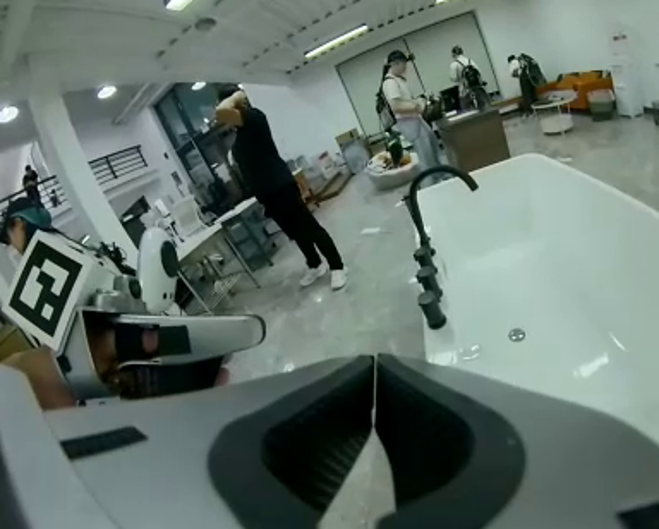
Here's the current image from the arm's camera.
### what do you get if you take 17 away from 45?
28

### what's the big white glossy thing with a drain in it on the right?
a bathtub

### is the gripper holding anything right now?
no, its jaws look closed with nothing clearly held between them.

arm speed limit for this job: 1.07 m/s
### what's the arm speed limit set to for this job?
the arm speed limit is 1.07 m/s.

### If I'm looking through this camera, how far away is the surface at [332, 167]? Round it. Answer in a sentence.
The z-distance from the camera to the surface at [332, 167] is 6.2 meters.

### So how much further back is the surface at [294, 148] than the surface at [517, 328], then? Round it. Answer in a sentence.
The difference in camera distance, the surface at [294, 148] minus the surface at [517, 328], is 5.3 meters.

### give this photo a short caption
robot gripper beside a bathtub in a busy workspace

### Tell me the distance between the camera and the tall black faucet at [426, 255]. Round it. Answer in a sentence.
The camera depth at the tall black faucet at [426, 255] is 0.7 meters.

